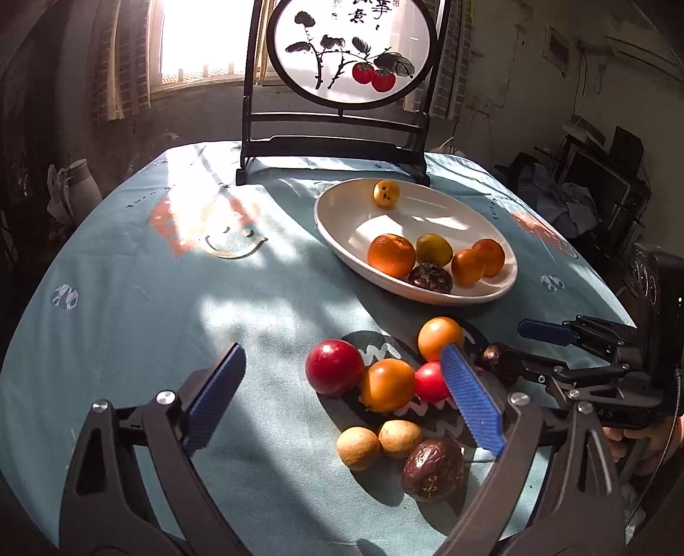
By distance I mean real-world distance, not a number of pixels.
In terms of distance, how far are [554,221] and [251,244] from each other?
1.131 m

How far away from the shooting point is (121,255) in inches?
8.59

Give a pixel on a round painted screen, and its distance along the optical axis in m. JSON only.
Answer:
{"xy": [350, 47], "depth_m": 0.338}

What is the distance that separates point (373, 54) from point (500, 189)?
1.372 ft

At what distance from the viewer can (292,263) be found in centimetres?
26.4

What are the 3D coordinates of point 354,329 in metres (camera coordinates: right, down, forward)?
(0.010, 0.047, 0.212)

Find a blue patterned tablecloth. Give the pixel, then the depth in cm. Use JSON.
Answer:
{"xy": [128, 320], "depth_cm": 17.1}

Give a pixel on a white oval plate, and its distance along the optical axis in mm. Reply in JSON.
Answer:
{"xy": [342, 230], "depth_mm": 305}

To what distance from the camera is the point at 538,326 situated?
18.3cm

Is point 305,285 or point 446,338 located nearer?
point 446,338

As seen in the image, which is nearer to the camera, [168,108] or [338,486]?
[338,486]

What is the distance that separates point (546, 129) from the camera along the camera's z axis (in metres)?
1.016

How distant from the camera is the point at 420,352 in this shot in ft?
0.626

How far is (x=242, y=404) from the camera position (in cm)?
15.0

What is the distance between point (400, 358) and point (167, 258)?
24.8 cm

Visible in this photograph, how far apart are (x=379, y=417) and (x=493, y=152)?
1.460 meters

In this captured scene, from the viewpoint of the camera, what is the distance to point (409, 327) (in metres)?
0.220

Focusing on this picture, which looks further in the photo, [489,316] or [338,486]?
[489,316]

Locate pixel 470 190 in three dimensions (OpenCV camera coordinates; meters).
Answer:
(0.272, -0.172, 0.493)

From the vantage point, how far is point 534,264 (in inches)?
12.21

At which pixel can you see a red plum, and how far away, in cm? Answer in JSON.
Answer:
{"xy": [334, 368], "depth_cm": 15.4}
